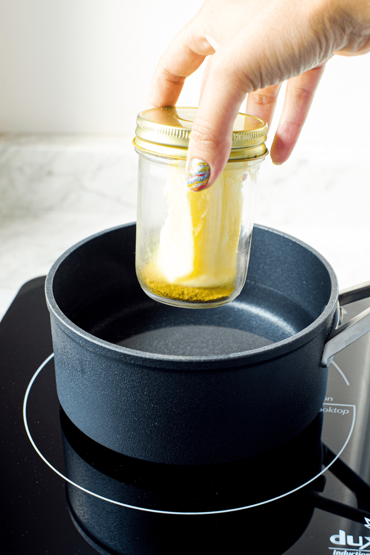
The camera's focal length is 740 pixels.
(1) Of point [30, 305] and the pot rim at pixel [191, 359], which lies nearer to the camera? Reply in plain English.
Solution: It's the pot rim at pixel [191, 359].
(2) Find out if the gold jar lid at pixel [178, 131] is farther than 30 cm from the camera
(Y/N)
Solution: Y.
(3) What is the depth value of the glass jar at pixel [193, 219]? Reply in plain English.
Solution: About 42.9 cm.
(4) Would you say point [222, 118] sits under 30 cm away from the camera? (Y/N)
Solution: N.
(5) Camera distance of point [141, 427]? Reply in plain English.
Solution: 41.7 cm or so.
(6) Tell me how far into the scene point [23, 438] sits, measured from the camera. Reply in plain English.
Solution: 47.1 cm.
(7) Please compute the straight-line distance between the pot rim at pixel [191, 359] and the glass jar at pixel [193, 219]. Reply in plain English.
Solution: approx 8.7 cm
